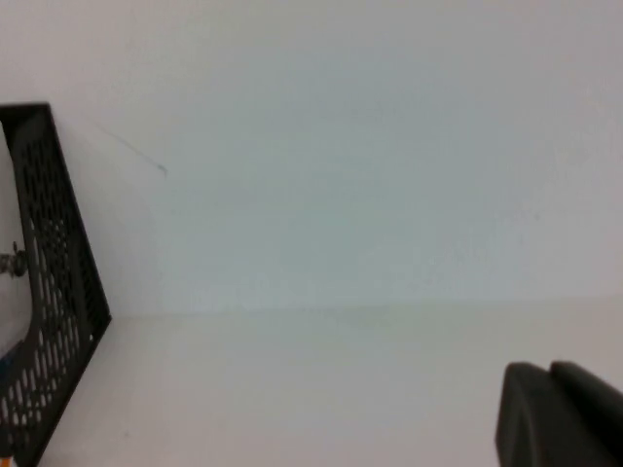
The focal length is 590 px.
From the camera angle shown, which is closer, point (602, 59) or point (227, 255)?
point (602, 59)

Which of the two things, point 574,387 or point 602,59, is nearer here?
point 574,387

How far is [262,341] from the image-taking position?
0.678 metres

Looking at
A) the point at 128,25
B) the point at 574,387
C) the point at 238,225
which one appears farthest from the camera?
the point at 238,225

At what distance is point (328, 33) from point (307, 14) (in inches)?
1.03

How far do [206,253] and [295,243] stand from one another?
10.3cm

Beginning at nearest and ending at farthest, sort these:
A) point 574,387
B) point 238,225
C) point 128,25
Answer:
point 574,387 → point 128,25 → point 238,225

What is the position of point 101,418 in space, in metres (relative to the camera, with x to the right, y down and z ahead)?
(-0.205, 0.171, 0.588)

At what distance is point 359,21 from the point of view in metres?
0.550

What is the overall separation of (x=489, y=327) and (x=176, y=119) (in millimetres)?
413

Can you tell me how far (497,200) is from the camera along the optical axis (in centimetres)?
64.3

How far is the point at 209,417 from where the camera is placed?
0.579 m

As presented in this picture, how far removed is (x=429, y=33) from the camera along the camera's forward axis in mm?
554

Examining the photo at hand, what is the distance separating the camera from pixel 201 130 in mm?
605

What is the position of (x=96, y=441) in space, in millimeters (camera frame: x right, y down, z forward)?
(-201, 184, 563)

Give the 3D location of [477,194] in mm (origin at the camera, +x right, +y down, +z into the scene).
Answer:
(181, -56, 638)

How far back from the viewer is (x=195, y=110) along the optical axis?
59.5 centimetres

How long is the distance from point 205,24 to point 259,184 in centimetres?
16.7

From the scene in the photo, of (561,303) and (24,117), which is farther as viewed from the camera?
(561,303)

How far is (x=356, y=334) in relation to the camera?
68.0 cm

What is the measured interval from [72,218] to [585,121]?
543 mm

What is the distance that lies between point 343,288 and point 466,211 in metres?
0.169

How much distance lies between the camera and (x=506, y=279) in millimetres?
697
